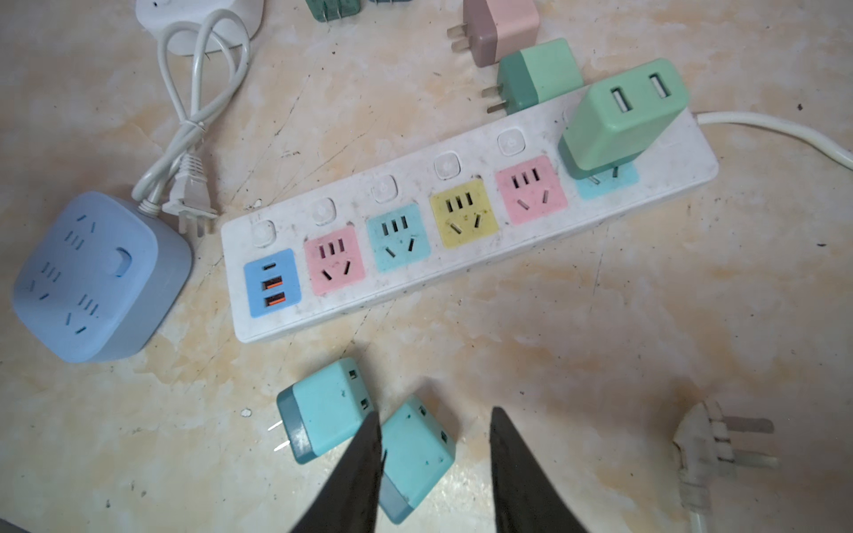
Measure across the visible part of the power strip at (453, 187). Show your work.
True span ≈ 7.8 cm
Opposite edges: (437, 143), (482, 263)
Span in pixels = √((482 - 437)² + (263 - 143)²) = 128 px
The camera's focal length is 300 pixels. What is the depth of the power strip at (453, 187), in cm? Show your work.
Distance = focal length · true span / span in pixels = 300 · 7.8 / 128 = 18.3 cm
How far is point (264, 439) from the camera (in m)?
0.199
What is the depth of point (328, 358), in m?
0.204
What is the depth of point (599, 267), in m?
0.193
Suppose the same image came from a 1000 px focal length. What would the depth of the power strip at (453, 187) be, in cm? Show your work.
Distance = focal length · true span / span in pixels = 1000 · 7.8 / 128 = 60.9 cm
